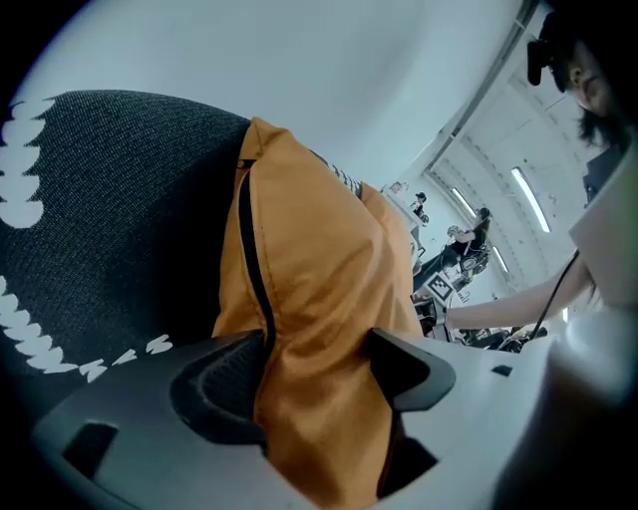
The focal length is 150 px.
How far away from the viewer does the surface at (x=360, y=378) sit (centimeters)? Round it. 7
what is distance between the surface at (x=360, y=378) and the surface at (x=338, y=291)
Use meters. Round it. 0.06
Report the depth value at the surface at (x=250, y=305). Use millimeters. 85
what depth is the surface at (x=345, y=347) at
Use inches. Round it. 3
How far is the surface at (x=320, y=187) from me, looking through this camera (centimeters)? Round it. 11
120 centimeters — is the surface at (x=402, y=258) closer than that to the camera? yes
